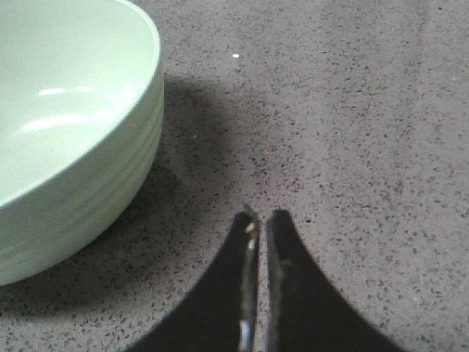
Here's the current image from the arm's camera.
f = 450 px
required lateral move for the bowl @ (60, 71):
left
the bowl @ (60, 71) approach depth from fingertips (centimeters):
22
